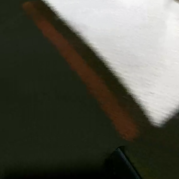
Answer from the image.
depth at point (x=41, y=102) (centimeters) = 16.1
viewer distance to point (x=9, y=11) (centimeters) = 20.6
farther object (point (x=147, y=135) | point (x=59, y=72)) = point (x=59, y=72)
